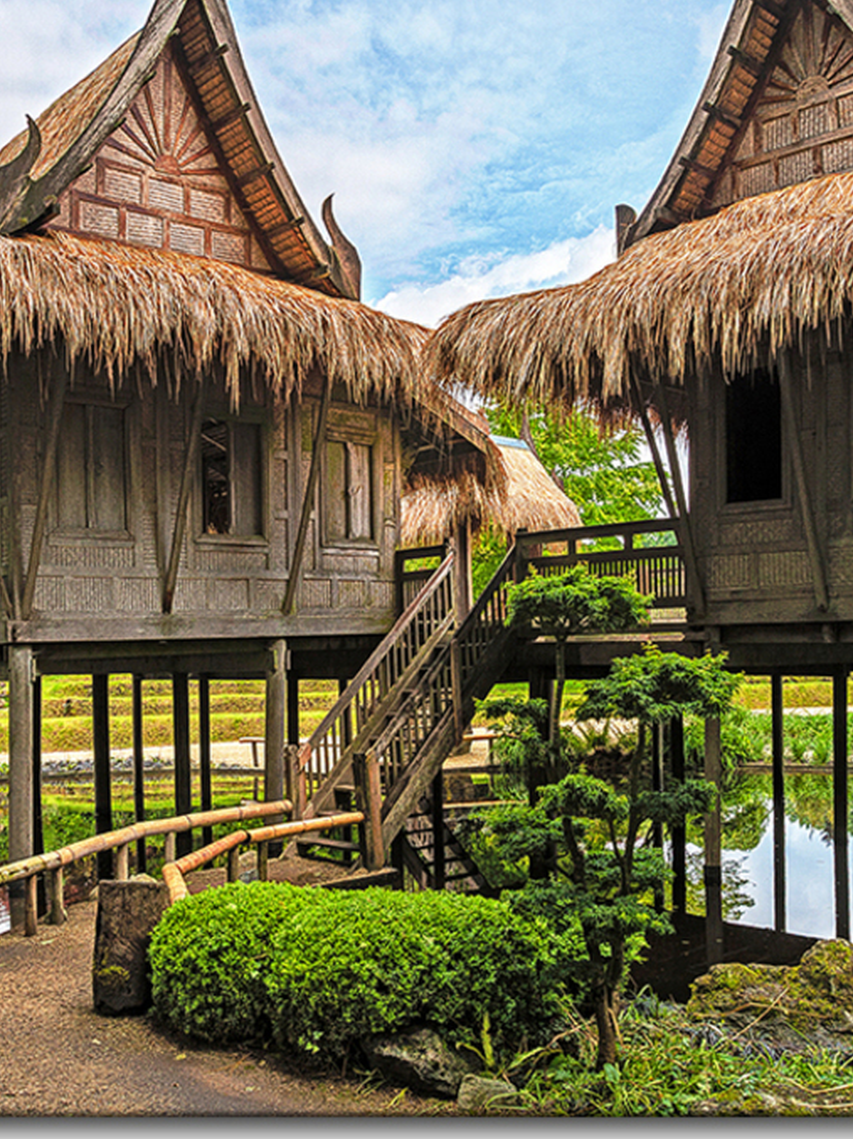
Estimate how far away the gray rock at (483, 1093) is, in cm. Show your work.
Edge pixels: (457, 1091), (519, 1101)
Real size ≈ 23.2 cm
Size in pixels = √((519 - 457)² + (1101 - 1091)²) = 63 px
Focal length ≈ 1400 px
Distance = focal length · real size / size in pixels = 1400 · 23.2 / 63 = 515.6 cm
